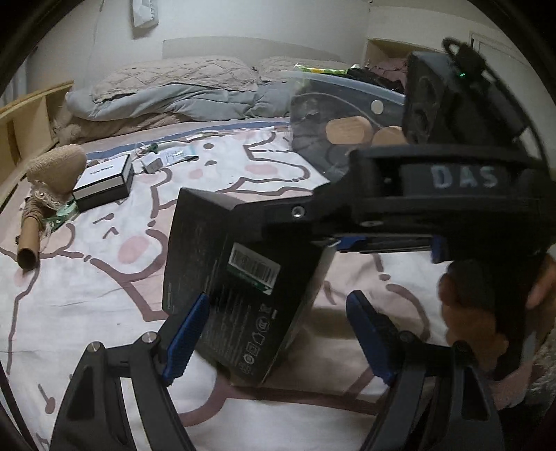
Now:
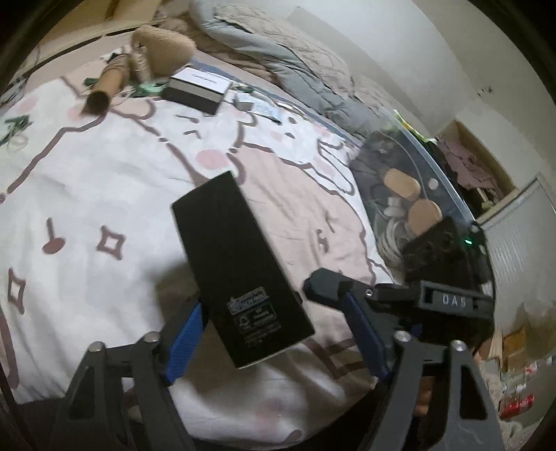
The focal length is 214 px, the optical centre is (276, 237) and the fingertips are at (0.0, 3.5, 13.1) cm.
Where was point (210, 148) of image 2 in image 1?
[129, 237]
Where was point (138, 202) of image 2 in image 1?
[85, 337]
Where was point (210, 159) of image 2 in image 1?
[130, 250]
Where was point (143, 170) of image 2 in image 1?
[80, 302]
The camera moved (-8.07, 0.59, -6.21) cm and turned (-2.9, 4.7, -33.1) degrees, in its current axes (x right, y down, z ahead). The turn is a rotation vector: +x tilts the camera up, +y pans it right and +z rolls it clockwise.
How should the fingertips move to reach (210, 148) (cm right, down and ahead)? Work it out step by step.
Match in image 1: (129, 237)
Lens distortion: too large to triangulate
Estimated depth ≈ 27.6 cm
Right of the camera ≈ -9.3 cm
Down from the camera ≈ -12.8 cm
Offset = (right, down, depth) - fingertips = (-9.3, -12.8, 27.6) - (0.0, 3.5, 13.1) = (-9.3, -16.3, 14.5) cm
Would the fingertips close on that exact spot? no
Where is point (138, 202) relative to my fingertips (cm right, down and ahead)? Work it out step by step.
Match in image 1: (85, 337)
Lens distortion: too large to triangulate
Estimated depth ≈ 17.2 cm
Right of the camera ≈ -13.2 cm
Down from the camera ≈ -3.4 cm
Offset = (right, down, depth) - fingertips = (-13.2, -3.4, 17.2) - (0.0, 3.5, 13.1) = (-13.2, -6.9, 4.1) cm
Would the fingertips close on that exact spot? no
